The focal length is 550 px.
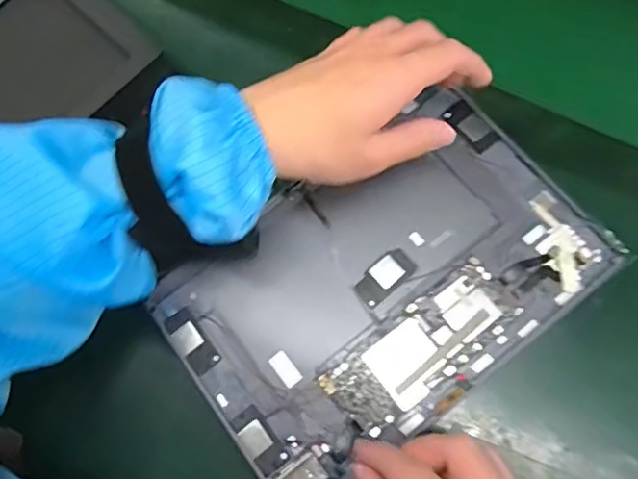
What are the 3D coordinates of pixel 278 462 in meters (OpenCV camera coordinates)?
(-0.026, 0.128, 0.335)

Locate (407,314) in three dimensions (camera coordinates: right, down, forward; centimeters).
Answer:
(5.2, 4.4, 35.5)

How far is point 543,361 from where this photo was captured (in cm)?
37.6

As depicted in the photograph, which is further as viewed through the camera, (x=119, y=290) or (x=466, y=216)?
(x=466, y=216)

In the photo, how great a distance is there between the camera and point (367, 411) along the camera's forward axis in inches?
13.52

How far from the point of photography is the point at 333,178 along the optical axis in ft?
0.946

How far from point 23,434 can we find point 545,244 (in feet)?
1.181

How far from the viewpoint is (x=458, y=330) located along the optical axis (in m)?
0.352

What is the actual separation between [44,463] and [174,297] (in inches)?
5.73

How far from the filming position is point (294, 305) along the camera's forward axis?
0.359 m

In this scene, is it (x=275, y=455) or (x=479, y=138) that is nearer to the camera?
(x=275, y=455)

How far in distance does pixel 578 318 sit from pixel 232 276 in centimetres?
22.6

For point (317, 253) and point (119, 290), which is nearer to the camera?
point (119, 290)

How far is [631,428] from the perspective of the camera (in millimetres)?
375

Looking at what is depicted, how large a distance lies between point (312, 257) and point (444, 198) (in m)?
0.095

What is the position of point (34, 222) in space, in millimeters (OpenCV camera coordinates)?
(-140, -9, 258)

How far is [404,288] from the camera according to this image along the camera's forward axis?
0.359m

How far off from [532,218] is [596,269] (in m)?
0.046

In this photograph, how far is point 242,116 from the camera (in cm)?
25.5

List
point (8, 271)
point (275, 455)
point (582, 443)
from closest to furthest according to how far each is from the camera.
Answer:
point (8, 271) < point (275, 455) < point (582, 443)

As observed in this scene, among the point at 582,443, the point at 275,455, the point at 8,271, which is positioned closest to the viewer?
the point at 8,271

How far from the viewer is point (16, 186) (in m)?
0.255

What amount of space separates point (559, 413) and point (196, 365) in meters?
0.228
